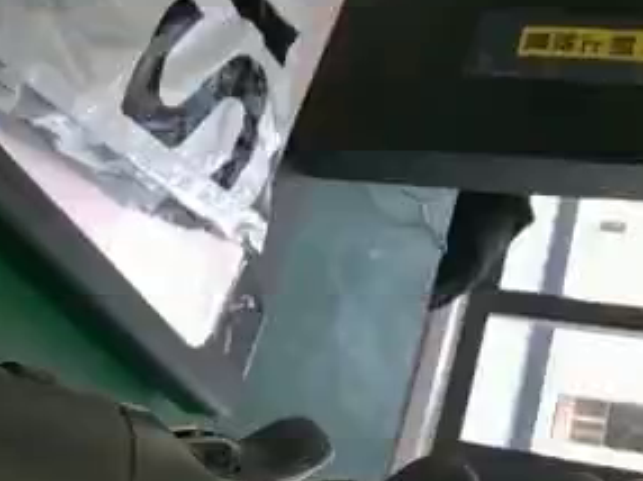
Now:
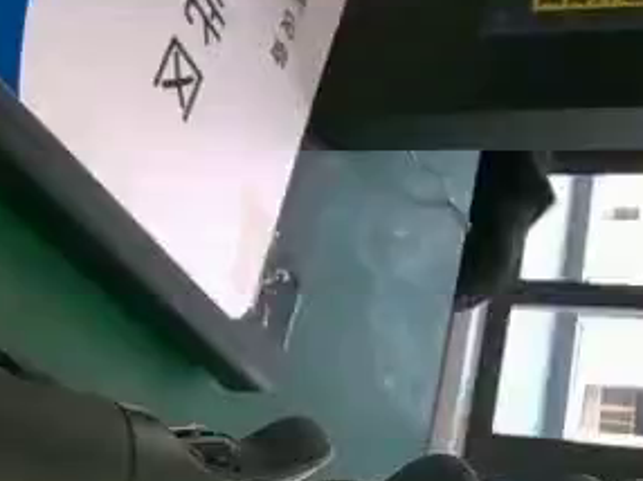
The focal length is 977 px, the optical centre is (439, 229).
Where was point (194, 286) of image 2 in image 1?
[154, 313]
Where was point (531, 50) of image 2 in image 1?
[513, 94]
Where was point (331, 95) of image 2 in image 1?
[311, 121]
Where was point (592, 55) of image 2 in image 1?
[573, 104]
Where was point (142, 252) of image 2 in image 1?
[105, 281]
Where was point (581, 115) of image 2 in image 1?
[558, 165]
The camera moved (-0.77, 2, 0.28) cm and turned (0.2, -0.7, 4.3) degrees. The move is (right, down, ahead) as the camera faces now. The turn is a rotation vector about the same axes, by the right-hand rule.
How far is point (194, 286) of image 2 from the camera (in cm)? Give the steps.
Same point in image 1: (154, 313)
Lens distortion: small
With the camera's turn undone = (154, 313) rotated by (-0.2, 0.7, -4.3) degrees = (174, 337)
Shift in y = 337 - 286 = 51 px
Pixels from centre = 337 - 229 = 108 px
Depth = (focal length * move down - pixels from centre * move ahead) / shift = (977 * 2 - 108 * 0.28) / 51 = (1954 - 30.24) / 51 = 1923.76 / 51 = 37.7 cm
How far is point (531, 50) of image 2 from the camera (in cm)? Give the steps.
Same point in image 1: (513, 94)
Lens distortion: small
With the camera's turn undone = (513, 94) rotated by (-0.2, 0.7, -4.3) degrees = (515, 92)
Shift in y = 92 - 50 = 42 px
Pixels from centre = 92 - 229 = -137 px
Depth = (focal length * move down - pixels from centre * move ahead) / shift = (977 * 2 - (-137) * 0.28) / 42 = (1954 - (-38.36)) / 42 = 1992.36 / 42 = 47.4 cm
